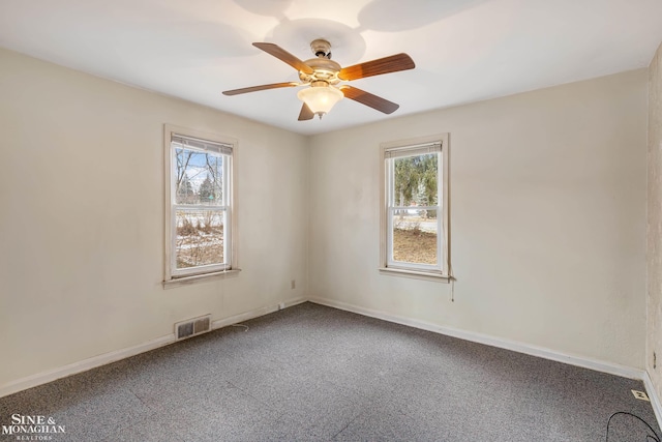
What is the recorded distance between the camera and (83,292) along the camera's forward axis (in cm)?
263

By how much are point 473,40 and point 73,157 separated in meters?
3.15

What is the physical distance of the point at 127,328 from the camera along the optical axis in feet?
9.53

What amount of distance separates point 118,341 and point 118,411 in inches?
35.7

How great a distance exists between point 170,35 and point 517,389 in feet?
11.5

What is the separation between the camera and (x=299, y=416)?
6.79 feet

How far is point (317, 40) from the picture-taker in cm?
210

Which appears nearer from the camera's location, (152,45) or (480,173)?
(152,45)

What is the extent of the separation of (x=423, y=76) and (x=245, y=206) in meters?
2.44

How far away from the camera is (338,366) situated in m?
2.74

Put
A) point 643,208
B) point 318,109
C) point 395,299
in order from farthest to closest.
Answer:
point 395,299
point 643,208
point 318,109

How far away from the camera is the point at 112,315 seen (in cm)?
280

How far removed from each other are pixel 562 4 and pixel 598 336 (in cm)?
256

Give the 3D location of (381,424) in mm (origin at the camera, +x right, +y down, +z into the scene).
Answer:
(315, 1281, 1996)

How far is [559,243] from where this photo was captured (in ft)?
9.38

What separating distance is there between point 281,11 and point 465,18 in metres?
1.09

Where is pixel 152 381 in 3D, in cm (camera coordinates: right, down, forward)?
(-139, 125, 247)

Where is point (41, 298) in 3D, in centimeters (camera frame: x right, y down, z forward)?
(-221, 59, 243)

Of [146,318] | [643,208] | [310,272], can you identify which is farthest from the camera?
[310,272]

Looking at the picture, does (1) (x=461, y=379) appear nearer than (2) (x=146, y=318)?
Yes

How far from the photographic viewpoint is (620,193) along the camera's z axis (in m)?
2.60

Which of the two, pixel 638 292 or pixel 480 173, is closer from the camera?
pixel 638 292

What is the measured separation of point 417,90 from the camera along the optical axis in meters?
2.98
